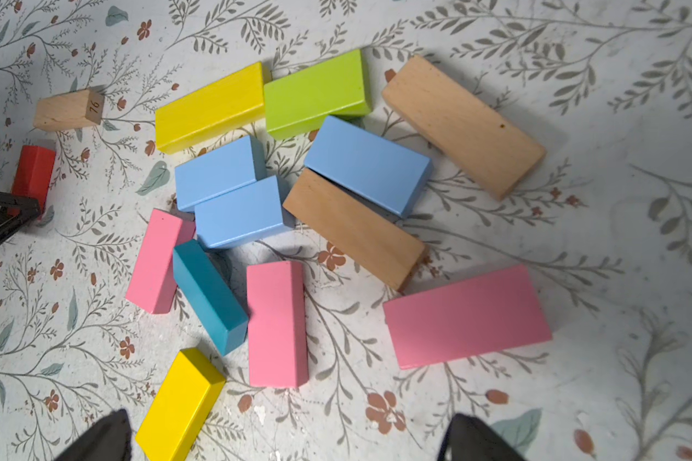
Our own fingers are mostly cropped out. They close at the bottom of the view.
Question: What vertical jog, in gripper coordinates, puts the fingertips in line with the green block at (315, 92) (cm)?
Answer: up 5.8 centimeters

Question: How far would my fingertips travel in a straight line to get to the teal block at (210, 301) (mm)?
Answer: approximately 114 millimeters

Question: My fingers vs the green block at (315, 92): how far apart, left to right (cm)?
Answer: right 1.1 centimeters

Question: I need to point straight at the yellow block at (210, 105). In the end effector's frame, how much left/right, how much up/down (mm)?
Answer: left 56 millimeters, up 46 millimeters

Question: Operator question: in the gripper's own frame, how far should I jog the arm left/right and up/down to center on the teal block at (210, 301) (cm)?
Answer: left 4.6 centimeters, down 3.5 centimeters

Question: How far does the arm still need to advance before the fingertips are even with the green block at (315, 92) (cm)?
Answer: approximately 15.4 centimeters

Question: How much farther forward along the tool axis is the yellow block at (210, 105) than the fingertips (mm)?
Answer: approximately 187 millimeters

